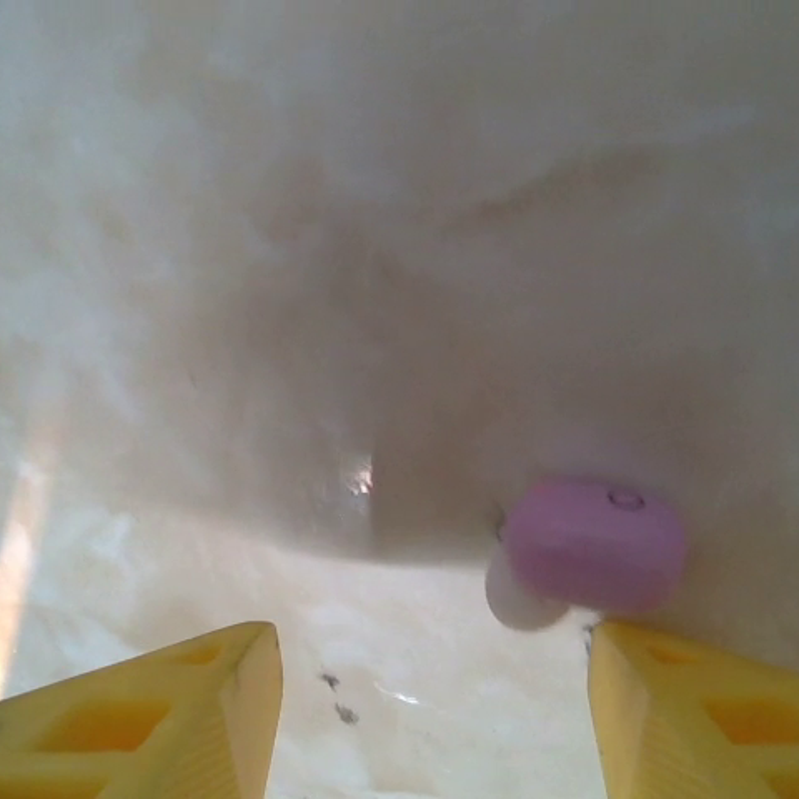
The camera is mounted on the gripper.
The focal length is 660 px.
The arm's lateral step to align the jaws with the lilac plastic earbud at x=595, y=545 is 1.9 centimetres right.
